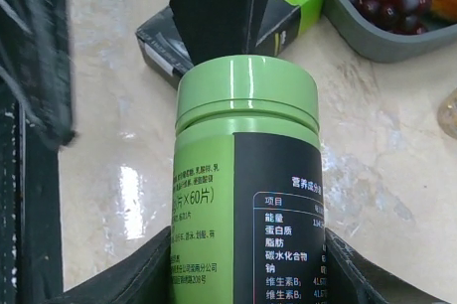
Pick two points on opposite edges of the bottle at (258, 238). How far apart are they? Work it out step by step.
Actual size ~ 4.4 cm
Endpoints: (171, 238), (324, 238)
Size in the image = 324 - 171 = 153 px
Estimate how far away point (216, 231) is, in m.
0.102
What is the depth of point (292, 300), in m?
0.099
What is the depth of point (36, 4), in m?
0.111
